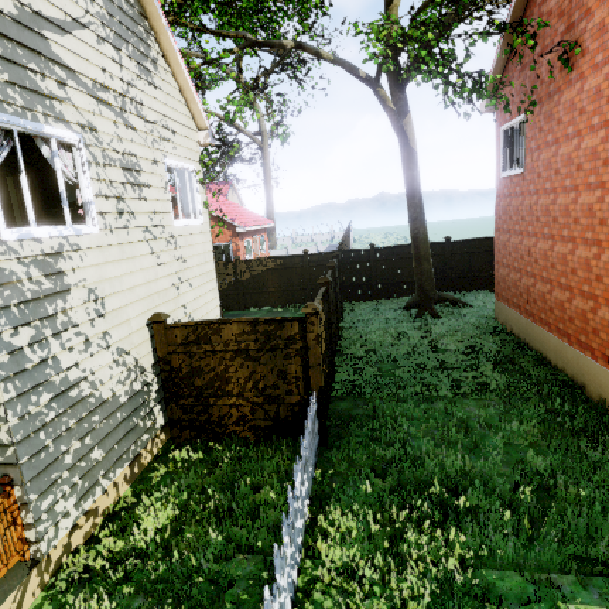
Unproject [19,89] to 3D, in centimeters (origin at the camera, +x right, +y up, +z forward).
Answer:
(-344, 257, 522)

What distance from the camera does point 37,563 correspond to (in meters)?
4.84

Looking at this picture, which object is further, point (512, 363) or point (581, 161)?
point (512, 363)

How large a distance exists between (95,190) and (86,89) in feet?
4.89

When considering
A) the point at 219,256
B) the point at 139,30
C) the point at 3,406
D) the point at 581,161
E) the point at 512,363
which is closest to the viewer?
the point at 3,406

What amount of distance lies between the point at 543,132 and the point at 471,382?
19.3 ft

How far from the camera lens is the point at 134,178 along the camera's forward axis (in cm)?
799

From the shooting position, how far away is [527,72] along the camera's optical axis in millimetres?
11872

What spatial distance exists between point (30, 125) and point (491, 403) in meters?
9.12

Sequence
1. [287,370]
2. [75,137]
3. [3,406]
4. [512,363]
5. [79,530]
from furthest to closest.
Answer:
[512,363], [287,370], [75,137], [79,530], [3,406]

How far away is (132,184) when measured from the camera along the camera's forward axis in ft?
25.9

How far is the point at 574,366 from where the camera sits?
993cm

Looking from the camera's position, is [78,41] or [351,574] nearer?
[351,574]

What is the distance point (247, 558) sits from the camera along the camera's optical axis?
530 cm

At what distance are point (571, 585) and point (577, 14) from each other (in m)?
9.68

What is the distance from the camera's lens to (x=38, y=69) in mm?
5599

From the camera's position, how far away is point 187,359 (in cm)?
807

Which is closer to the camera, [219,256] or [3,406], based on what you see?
[3,406]

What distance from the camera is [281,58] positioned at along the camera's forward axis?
1347 cm

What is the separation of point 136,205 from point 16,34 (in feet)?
10.2

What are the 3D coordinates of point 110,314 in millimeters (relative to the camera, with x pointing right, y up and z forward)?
(-3077, -167, 6842)

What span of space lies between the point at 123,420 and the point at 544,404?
777 centimetres

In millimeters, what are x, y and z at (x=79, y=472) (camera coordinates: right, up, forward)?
(-3062, -2290, 5728)
